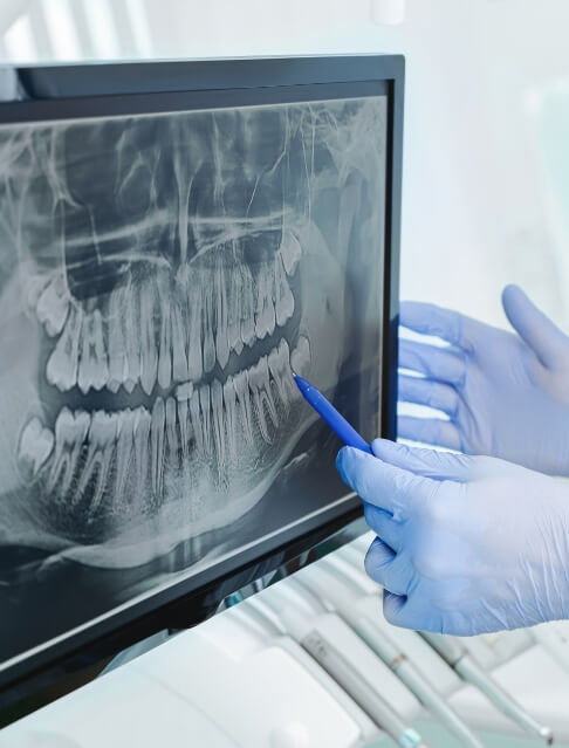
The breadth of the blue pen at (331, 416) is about 8 mm.
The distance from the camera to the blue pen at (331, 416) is 599 mm.
